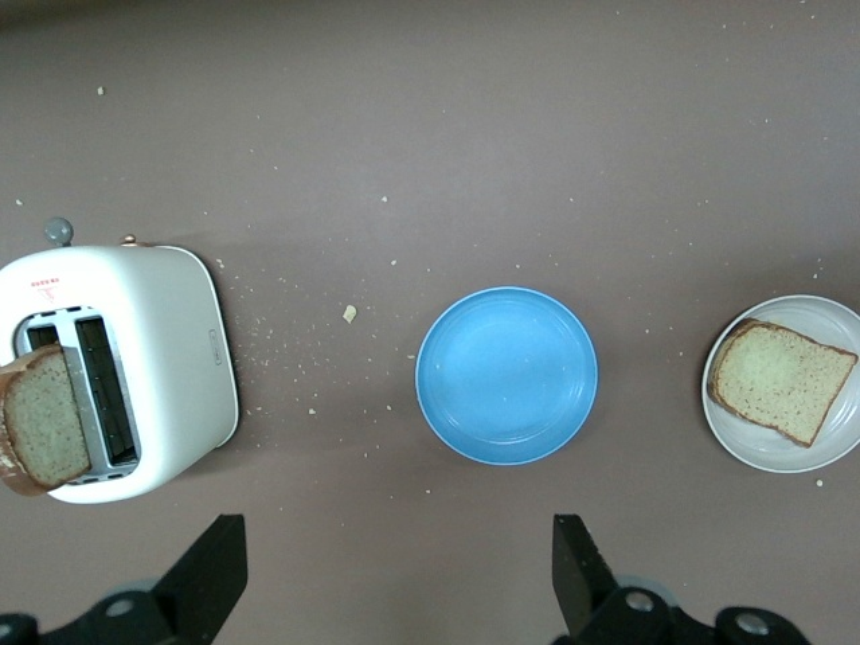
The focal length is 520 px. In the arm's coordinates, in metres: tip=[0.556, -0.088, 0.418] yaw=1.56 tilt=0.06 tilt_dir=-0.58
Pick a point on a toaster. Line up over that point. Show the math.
Toaster: pixel (132, 312)
Where the gripper would land: (438, 331)
Error right in the picture ~ -0.250 m
Error up in the picture ~ 0.041 m
Picture right, in the arm's axes = (cos(yaw), sin(yaw)) = (cos(1.56), sin(1.56)) = (0.011, 1.000)
Picture up, in the arm's axes = (-sin(yaw), cos(yaw)) = (-1.000, 0.011)
Move = error right * picture right + error up * picture up = -0.250 * (0.011, 1.000) + 0.041 * (-1.000, 0.011) = (-0.044, -0.250) m
New position = tip + move = (0.556, -0.088) + (-0.044, -0.250) = (0.512, -0.338) m
Length of the move = sqrt((-0.044)**2 + (-0.250)**2) = 0.254 m
Lined up before moving (within 0.02 m)? 0.254 >= 0.02, so no
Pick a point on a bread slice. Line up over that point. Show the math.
Bread slice: pixel (43, 444)
Where the gripper would land: (438, 331)
Error right in the picture ~ -0.302 m
Error up in the picture ~ -0.055 m
Picture right, in the arm's axes = (cos(yaw), sin(yaw)) = (cos(1.56), sin(1.56)) = (0.011, 1.000)
Picture up, in the arm's axes = (-sin(yaw), cos(yaw)) = (-1.000, 0.011)
Move = error right * picture right + error up * picture up = -0.302 * (0.011, 1.000) + (-0.055) * (-1.000, 0.011) = (0.052, -0.303) m
New position = tip + move = (0.556, -0.088) + (0.052, -0.303) = (0.608, -0.391) m
Length of the move = sqrt(0.052**2 + (-0.303)**2) = 0.307 m
Lined up before moving (within 0.02 m)? 0.307 >= 0.02, so no
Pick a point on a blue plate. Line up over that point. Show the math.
Blue plate: pixel (505, 370)
Where the gripper would land: (438, 331)
Error right in the picture ~ 0.075 m
Error up in the picture ~ -0.046 m
Picture right, in the arm's axes = (cos(yaw), sin(yaw)) = (cos(1.56), sin(1.56)) = (0.011, 1.000)
Picture up, in the arm's axes = (-sin(yaw), cos(yaw)) = (-1.000, 0.011)
Move = error right * picture right + error up * picture up = 0.075 * (0.011, 1.000) + (-0.046) * (-1.000, 0.011) = (0.047, 0.074) m
New position = tip + move = (0.556, -0.088) + (0.047, 0.074) = (0.603, -0.014) m
Length of the move = sqrt(0.047**2 + 0.074**2) = 0.088 m
Lined up before moving (within 0.02 m)? 0.088 >= 0.02, so no
